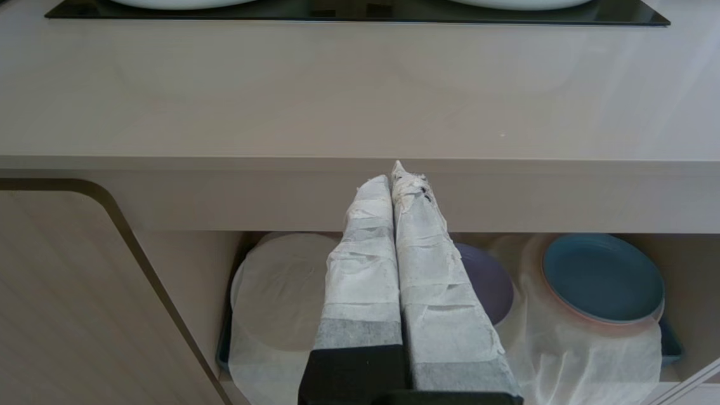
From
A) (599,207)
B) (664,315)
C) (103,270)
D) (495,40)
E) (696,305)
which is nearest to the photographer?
(599,207)

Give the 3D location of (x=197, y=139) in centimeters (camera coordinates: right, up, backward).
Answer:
(-13.6, 5.3, -34.0)

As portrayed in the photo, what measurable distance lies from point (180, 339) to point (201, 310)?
6.4cm

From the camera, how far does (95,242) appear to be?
1.266 feet

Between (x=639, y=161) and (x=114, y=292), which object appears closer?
(x=639, y=161)

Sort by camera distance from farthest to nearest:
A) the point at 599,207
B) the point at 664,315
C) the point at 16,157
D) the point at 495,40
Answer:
the point at 664,315 > the point at 495,40 > the point at 599,207 > the point at 16,157

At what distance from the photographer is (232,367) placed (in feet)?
2.136

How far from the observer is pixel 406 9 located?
0.537 metres

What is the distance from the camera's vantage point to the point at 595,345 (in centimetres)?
66.0

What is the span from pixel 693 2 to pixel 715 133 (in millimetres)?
350

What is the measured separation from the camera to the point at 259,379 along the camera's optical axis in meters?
0.658

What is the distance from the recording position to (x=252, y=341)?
654 millimetres

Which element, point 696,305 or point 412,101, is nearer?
point 412,101

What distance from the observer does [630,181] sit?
350 mm

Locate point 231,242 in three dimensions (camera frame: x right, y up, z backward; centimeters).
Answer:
(-23.0, -7.2, -72.8)

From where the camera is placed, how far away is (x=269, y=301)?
27.66 inches

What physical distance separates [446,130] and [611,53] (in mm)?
260

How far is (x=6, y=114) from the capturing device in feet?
1.182

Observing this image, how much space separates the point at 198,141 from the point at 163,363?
39.9 cm

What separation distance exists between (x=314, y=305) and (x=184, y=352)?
22.2 centimetres

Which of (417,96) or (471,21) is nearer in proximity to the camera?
(417,96)

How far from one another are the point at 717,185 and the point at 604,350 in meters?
0.407

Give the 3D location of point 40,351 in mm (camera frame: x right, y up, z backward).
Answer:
(-438, -205, -549)
